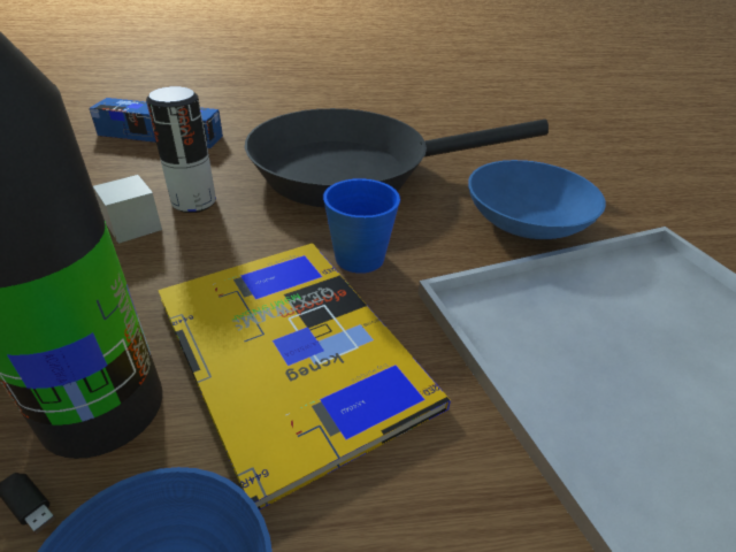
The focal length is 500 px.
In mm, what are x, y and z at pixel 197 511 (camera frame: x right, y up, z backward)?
(-105, -144, -305)

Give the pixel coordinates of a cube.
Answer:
(128, 208)

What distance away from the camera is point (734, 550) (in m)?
0.313

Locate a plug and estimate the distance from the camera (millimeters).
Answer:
(25, 501), 313 millimeters

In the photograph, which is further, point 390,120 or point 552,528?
point 390,120

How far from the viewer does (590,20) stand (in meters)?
1.530

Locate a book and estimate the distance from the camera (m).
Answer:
[296,369], 0.400 m

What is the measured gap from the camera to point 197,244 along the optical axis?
21.59 inches

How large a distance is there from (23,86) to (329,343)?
274 millimetres

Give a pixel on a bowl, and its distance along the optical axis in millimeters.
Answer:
(535, 198), 642 millimeters

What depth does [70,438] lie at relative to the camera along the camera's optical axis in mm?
332

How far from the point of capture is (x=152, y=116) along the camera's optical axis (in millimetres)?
526

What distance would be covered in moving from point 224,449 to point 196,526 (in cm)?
6.0

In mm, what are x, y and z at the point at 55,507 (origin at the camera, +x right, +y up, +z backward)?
(-201, -149, -320)

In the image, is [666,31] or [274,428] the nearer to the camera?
[274,428]

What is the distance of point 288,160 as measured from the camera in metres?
0.706

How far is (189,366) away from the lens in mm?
415

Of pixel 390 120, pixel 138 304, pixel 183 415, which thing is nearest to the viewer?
pixel 183 415

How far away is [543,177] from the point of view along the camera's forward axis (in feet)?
2.113

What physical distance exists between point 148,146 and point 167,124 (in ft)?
0.780

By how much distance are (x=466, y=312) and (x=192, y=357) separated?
0.248 meters
